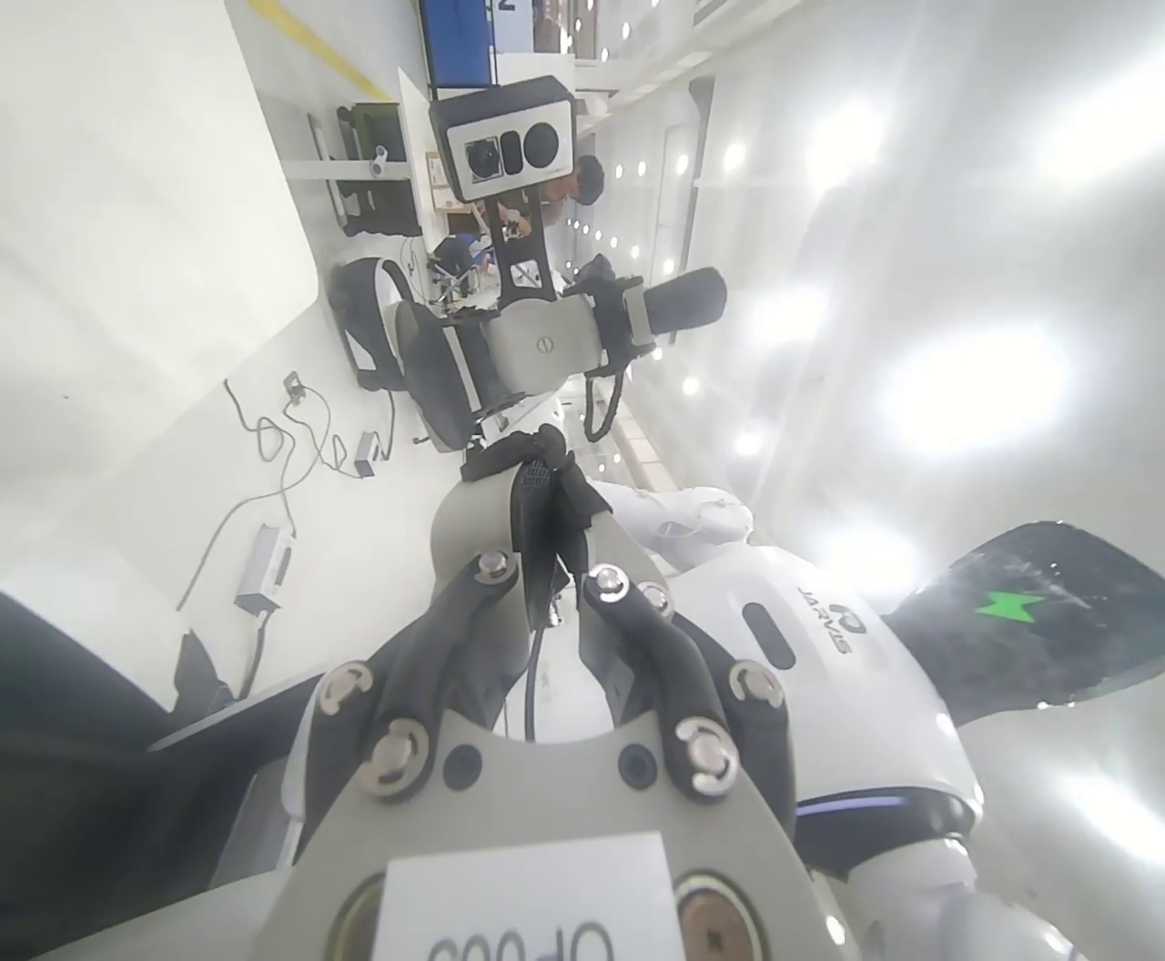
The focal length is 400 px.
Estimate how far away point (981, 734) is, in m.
3.640
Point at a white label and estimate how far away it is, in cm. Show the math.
Position in the image: (596, 899)
Opposite edges: (384, 896), (673, 896)
Size in the image = 673 - 384 = 289 px
Physical size ≈ 3.2 cm
Depth = focal length · physical size / size in the image = 400 · 3.2 / 289 = 4.4 cm
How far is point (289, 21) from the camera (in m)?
1.991
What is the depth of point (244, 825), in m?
0.540
